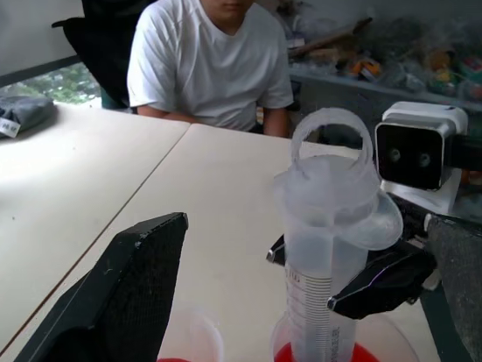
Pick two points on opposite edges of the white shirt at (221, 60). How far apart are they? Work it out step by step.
True span ≈ 46.2 cm
Edges: (134, 40), (287, 76)
Span in pixels = √((287 - 134)² + (76 - 40)²) = 157 px
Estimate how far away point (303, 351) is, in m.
0.19
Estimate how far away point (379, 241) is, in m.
0.14
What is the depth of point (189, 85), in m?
0.95
